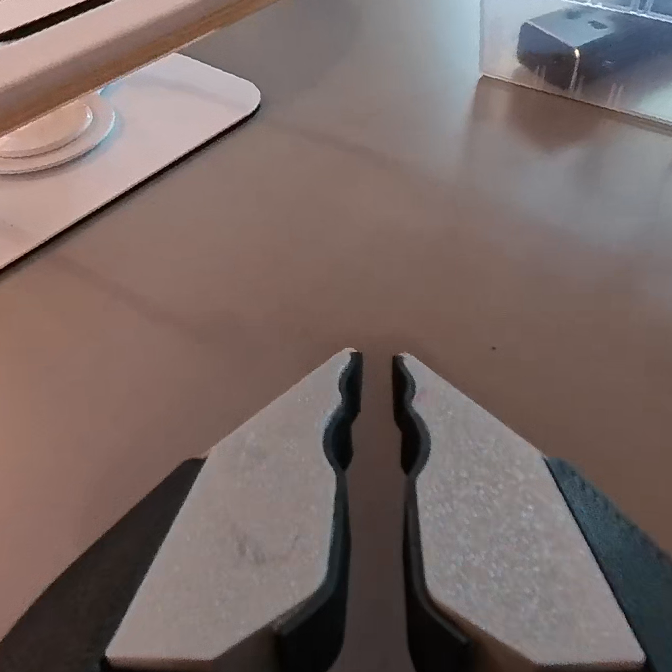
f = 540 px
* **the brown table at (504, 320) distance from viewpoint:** 22.9 centimetres
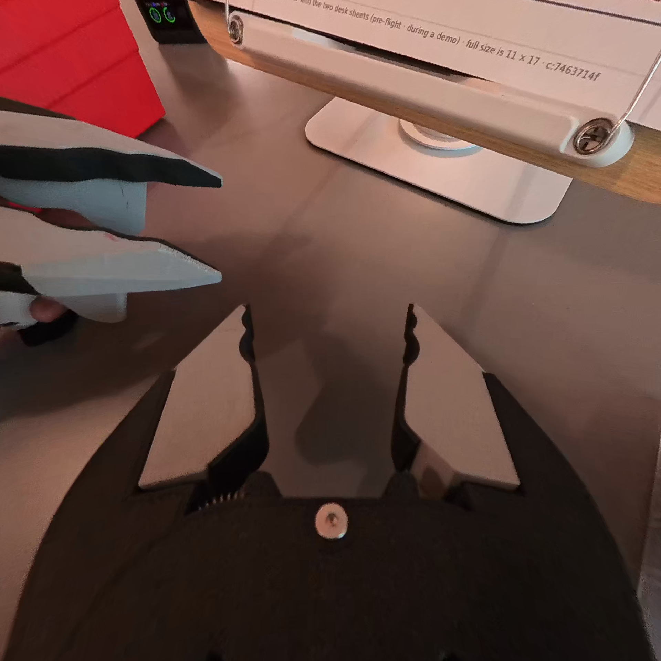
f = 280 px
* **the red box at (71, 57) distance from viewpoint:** 20.8 centimetres
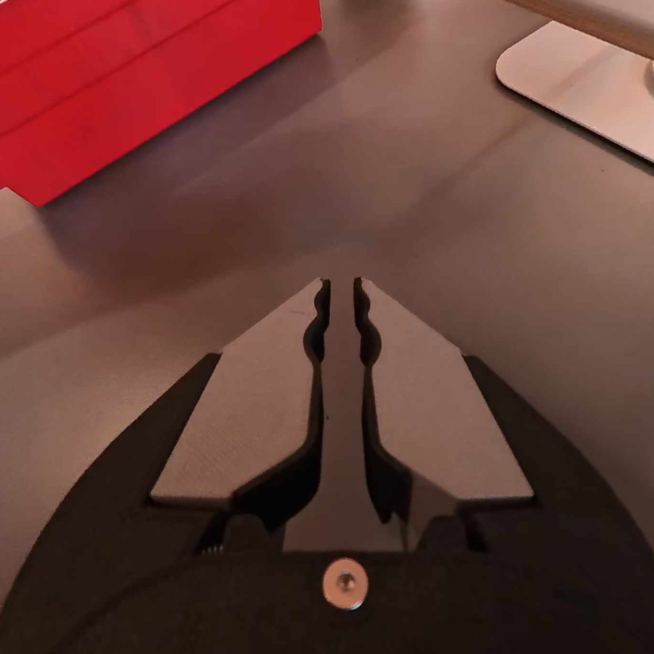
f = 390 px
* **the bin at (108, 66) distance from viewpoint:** 24.9 centimetres
